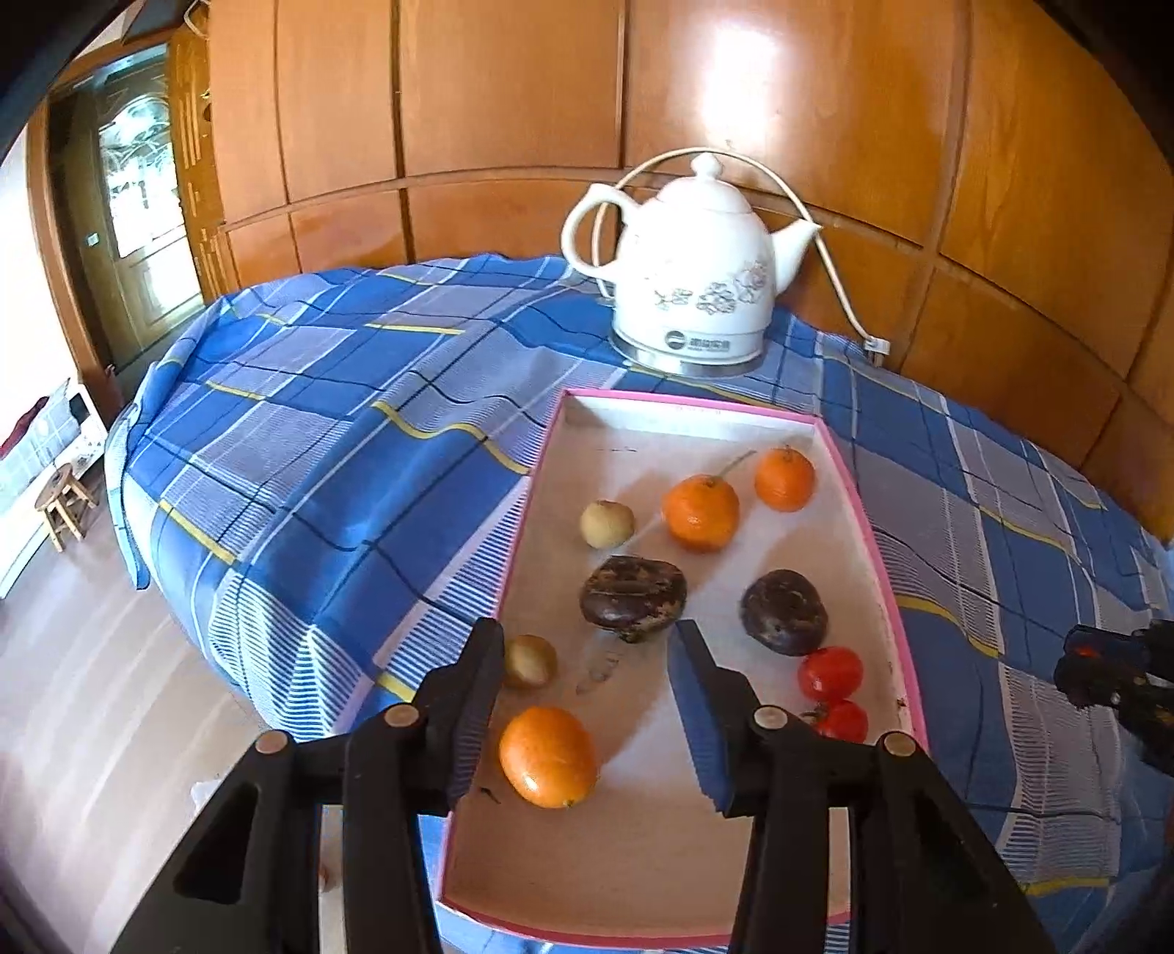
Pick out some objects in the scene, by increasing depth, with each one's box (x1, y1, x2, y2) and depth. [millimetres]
orange fruit: [498, 706, 598, 809], 133 mm
red tomato: [813, 700, 868, 743], 151 mm
red tomato: [798, 647, 864, 702], 167 mm
dark brown round object: [580, 556, 687, 642], 180 mm
dark brown round object: [740, 569, 828, 656], 185 mm
orange fruit: [662, 475, 740, 552], 223 mm
orange fruit: [754, 446, 815, 512], 243 mm
white ceramic electric kettle: [561, 153, 820, 376], 317 mm

